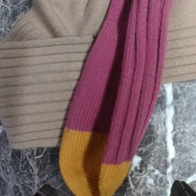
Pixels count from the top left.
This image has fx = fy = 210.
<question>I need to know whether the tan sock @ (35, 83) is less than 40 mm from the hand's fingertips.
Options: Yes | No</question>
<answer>No</answer>
